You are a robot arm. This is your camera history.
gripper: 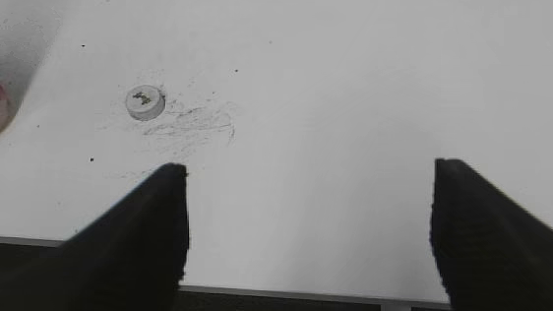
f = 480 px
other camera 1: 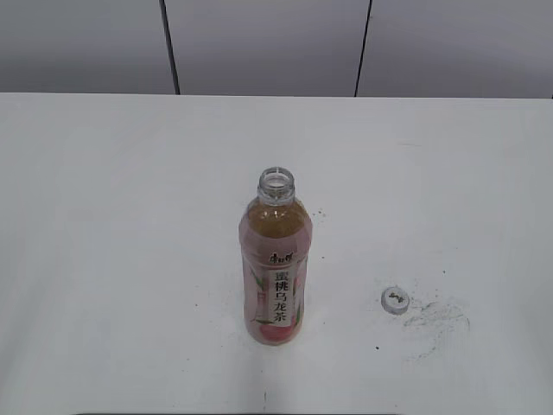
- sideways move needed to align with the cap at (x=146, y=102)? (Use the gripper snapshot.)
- Left 0.134 meters
